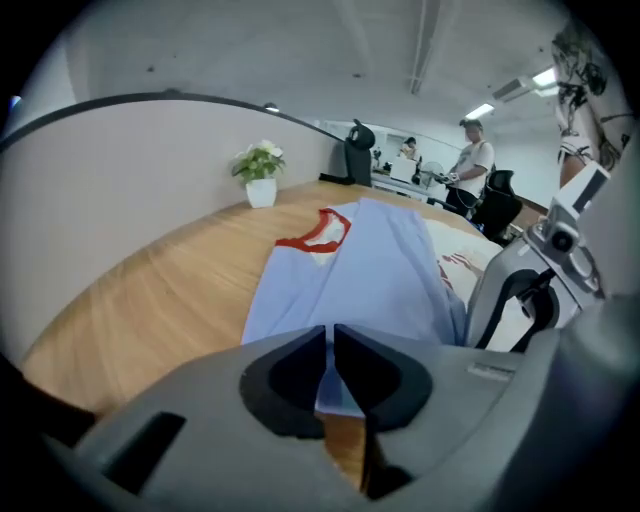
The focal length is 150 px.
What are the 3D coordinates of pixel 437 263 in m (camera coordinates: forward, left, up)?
(0.217, -0.186, -0.018)

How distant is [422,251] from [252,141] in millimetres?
456

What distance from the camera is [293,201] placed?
15.65 inches

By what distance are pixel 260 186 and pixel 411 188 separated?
1.46m

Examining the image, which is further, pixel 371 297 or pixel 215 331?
pixel 371 297

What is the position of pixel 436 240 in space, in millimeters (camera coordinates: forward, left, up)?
(297, -251, 28)

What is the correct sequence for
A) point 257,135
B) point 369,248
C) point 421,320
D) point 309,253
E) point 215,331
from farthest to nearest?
point 257,135 → point 369,248 → point 309,253 → point 421,320 → point 215,331

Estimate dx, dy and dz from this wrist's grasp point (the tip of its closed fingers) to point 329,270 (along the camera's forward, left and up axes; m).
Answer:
(0.064, 0.003, 0.033)

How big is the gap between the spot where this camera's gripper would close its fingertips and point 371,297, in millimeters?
54

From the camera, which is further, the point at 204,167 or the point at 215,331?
the point at 204,167

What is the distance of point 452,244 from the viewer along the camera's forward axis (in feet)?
0.97

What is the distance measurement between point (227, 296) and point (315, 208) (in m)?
0.29

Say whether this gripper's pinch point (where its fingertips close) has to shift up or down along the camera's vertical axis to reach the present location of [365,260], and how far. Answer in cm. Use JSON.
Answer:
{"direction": "up", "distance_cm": 4.3}

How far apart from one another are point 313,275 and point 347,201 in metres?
0.36

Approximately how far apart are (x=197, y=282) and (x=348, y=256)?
0.617 feet

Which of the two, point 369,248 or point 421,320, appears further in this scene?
point 369,248

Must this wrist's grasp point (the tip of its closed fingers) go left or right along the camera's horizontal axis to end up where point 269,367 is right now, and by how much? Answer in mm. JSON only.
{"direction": "left", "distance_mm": 31}

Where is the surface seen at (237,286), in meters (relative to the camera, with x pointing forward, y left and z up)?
(0.147, 0.094, -0.036)

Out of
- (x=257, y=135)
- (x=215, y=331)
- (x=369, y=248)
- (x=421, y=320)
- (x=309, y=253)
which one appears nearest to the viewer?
(x=215, y=331)

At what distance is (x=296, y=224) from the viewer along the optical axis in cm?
28.3

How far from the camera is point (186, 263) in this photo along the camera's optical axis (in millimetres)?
159

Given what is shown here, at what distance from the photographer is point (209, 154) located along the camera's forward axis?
228mm

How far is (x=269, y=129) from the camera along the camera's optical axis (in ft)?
1.12

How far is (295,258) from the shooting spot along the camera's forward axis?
0.601ft

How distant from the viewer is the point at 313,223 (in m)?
0.29

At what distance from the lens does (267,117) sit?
1.028 feet

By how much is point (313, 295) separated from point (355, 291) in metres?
0.04
